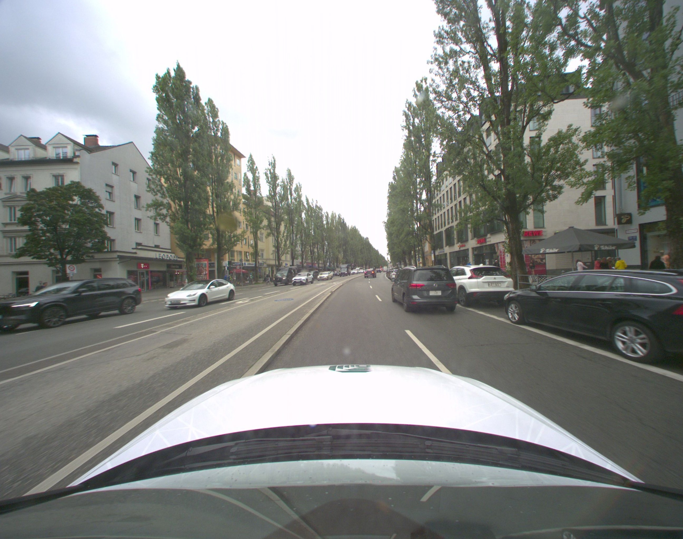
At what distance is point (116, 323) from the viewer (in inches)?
374

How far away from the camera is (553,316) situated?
5.65 metres

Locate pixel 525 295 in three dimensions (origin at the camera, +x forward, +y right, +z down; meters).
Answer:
(6.57, 4.61, 0.71)

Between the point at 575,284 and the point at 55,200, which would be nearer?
the point at 575,284

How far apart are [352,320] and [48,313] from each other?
1107 cm

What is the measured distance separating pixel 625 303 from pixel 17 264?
4666 centimetres

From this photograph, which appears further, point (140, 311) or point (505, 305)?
point (140, 311)

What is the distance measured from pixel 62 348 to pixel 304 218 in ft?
204

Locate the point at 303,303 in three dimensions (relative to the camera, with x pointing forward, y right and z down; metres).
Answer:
(11.20, -1.88, 1.54)

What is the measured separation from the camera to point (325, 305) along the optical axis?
11.1m

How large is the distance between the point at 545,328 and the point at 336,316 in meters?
5.66

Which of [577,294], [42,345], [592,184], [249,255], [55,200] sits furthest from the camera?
[249,255]

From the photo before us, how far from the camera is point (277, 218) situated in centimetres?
5375

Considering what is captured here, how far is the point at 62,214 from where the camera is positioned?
2263 cm

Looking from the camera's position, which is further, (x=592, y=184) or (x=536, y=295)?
(x=592, y=184)

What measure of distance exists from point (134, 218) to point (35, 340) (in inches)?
1392

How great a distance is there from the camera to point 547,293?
19.5 feet

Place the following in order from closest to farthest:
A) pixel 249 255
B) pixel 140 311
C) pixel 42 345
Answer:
pixel 42 345 → pixel 140 311 → pixel 249 255

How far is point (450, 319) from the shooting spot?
306 inches

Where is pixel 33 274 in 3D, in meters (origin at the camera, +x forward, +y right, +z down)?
(27.85, -34.10, 0.70)

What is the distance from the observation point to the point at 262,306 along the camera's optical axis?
1110 cm

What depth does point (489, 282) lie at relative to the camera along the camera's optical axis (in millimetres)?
9625

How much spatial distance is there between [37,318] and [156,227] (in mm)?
35889
